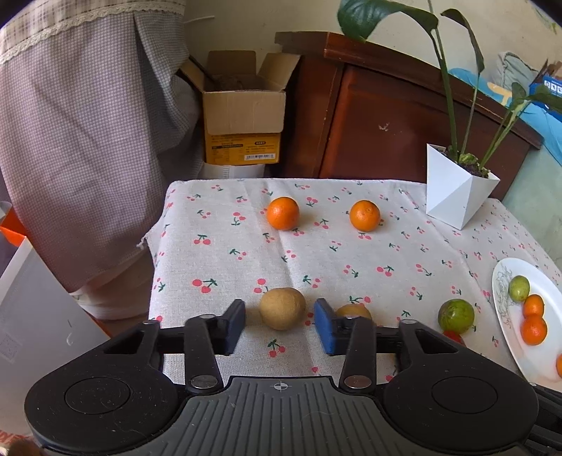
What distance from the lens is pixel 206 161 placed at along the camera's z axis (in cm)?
42.8

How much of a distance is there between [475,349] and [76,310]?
0.40 metres

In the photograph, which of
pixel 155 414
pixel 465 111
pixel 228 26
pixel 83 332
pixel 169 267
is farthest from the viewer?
pixel 228 26

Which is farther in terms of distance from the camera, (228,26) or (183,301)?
(228,26)

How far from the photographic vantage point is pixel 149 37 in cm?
21.4

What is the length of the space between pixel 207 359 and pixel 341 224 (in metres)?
0.21

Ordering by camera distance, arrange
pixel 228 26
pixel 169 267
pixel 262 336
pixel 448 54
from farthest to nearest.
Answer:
pixel 448 54 → pixel 228 26 → pixel 169 267 → pixel 262 336

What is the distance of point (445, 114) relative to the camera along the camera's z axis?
27.2 cm

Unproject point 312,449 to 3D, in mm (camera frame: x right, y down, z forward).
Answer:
(6, 40, 39)

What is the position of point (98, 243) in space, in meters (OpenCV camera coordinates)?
(-0.283, 0.001, 0.335)

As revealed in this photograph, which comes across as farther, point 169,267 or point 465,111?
point 465,111

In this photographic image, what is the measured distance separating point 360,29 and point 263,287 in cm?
20.7

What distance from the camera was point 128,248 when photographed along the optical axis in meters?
0.37

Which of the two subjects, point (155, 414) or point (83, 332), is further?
point (83, 332)

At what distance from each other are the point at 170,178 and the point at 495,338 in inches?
18.63

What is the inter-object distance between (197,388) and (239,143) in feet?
1.37

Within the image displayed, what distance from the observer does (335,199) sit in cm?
29.4

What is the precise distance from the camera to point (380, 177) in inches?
13.49

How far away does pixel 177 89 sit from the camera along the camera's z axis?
0.971 ft

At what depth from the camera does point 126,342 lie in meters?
0.08

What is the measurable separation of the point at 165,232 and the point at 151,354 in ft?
0.54

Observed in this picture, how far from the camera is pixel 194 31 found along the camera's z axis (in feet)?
1.48

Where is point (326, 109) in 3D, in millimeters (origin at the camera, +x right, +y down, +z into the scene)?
(51, -154, 274)
